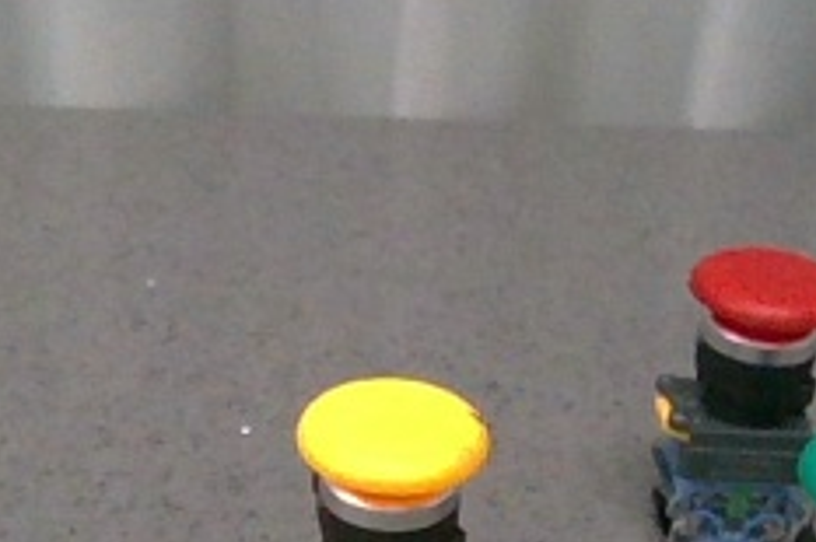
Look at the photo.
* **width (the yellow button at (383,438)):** 1.5 in.
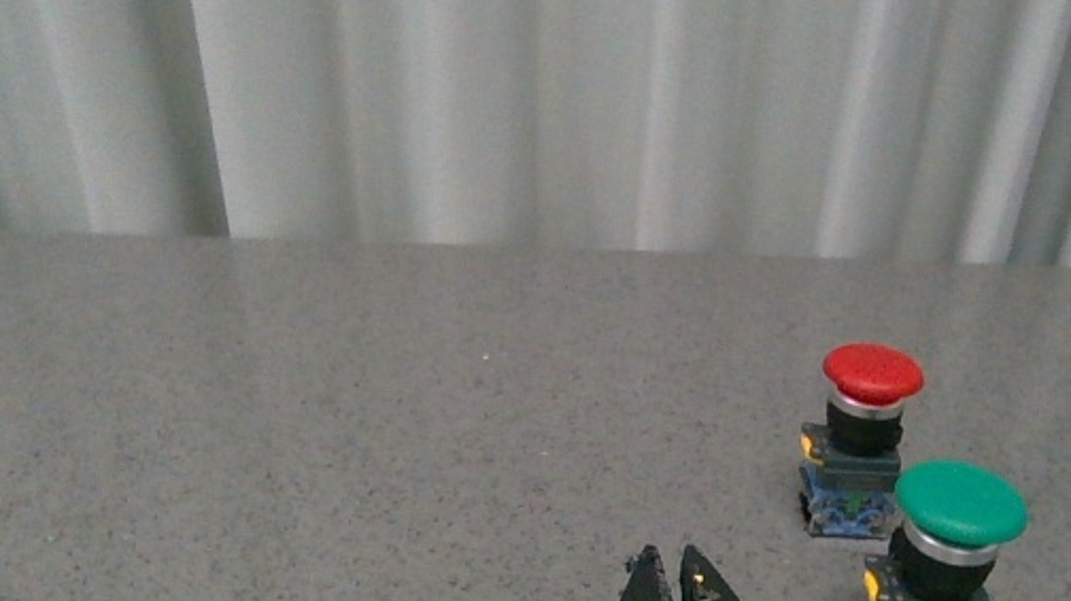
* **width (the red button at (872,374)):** 1.4 in.
